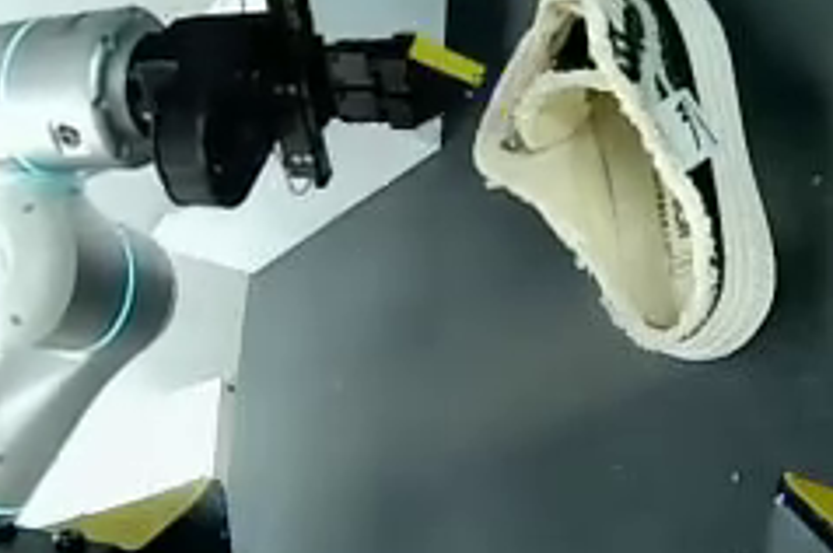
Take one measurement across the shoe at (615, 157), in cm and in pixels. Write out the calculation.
True size ≈ 12.8 cm
Edge pixels: (494, 184), (743, 129)
Size in the image = sqrt((743 - 494)^2 + (184 - 129)^2) = 255 px
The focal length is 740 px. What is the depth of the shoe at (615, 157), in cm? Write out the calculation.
Depth = focal length * true size / size in the image = 740 * 12.8 / 255 = 37.1 cm
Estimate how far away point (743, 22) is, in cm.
38.3
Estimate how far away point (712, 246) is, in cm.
31.0
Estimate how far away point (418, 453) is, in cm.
50.8
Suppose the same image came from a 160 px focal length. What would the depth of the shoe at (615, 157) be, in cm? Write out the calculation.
Depth = focal length * true size / size in the image = 160 * 12.8 / 255 = 8.0 cm
